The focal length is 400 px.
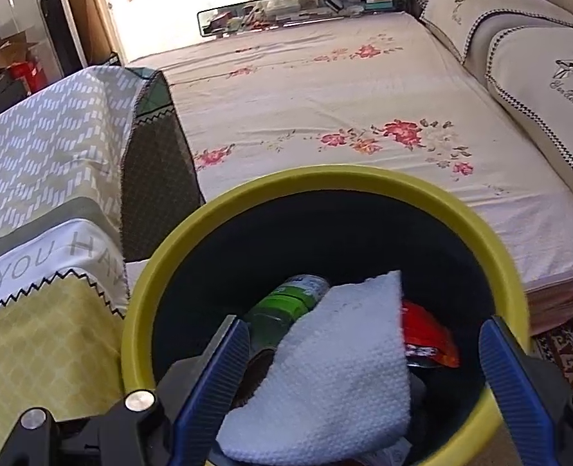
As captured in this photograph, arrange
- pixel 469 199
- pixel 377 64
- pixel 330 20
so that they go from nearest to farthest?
pixel 469 199 → pixel 377 64 → pixel 330 20

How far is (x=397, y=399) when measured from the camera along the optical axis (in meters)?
0.224

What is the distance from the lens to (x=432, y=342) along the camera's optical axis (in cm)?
23.5

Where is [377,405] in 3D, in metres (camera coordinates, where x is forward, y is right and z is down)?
(0.224, 0.053, 0.107)

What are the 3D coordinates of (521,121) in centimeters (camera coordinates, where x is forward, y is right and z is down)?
(99.3, 68.7, -33.7)

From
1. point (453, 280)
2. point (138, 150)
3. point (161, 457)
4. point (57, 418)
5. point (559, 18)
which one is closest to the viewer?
point (161, 457)

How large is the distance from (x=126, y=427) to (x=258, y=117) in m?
1.355

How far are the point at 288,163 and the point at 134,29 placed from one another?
2.151 metres

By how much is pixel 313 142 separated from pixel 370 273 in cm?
91.3

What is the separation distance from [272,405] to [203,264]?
0.362 feet

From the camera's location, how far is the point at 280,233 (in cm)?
30.8

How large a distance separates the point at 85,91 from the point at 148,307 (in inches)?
10.46

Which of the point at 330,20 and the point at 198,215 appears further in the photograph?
the point at 330,20

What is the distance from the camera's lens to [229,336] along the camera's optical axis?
109 millimetres

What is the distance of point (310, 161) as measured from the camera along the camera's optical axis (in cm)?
111.1

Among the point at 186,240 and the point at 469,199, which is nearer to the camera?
the point at 186,240

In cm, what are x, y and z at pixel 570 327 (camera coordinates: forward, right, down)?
(77.6, 69.2, 24.7)

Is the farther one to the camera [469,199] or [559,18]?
[559,18]

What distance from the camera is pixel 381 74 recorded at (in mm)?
1445

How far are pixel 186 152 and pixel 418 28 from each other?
5.772ft

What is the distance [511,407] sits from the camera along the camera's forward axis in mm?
76

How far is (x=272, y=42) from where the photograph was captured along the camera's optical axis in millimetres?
1954

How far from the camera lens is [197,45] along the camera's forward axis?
2199 millimetres
